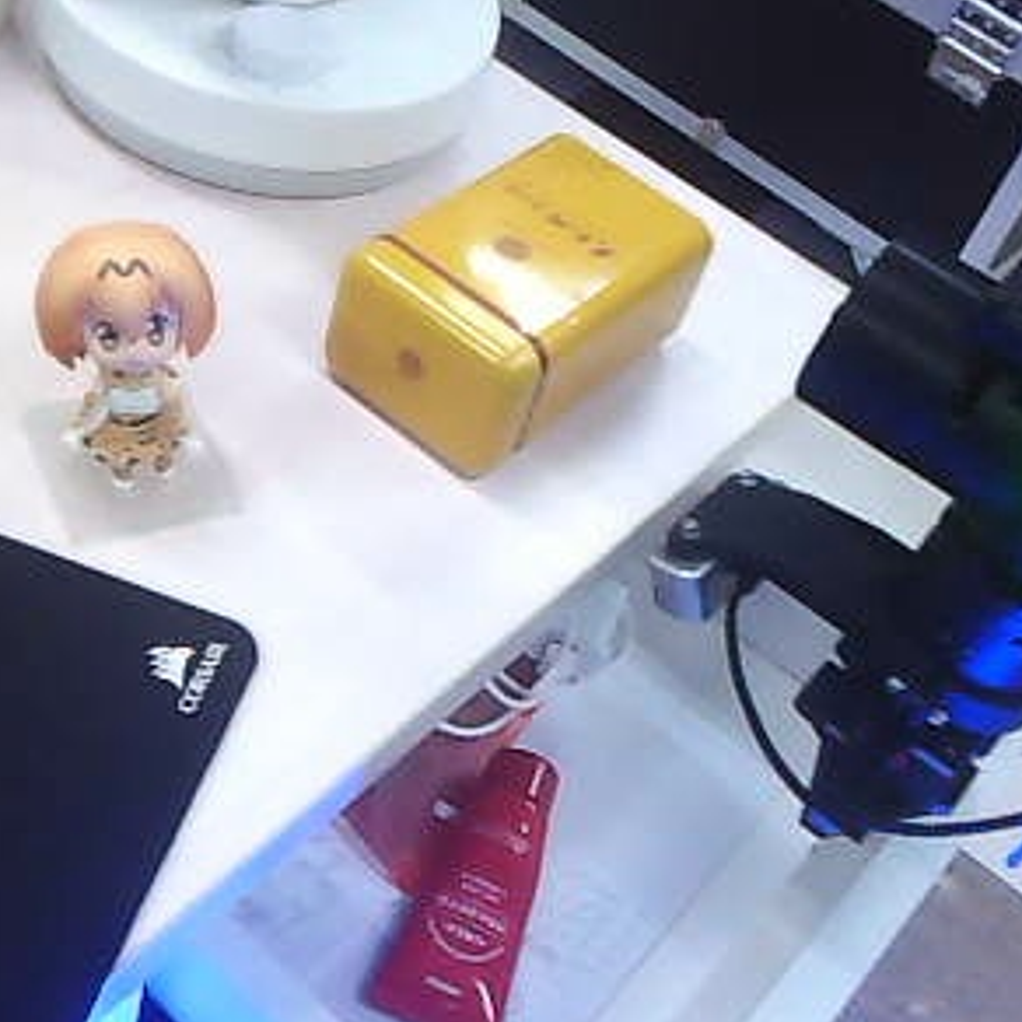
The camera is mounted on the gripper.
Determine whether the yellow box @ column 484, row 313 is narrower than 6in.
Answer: yes
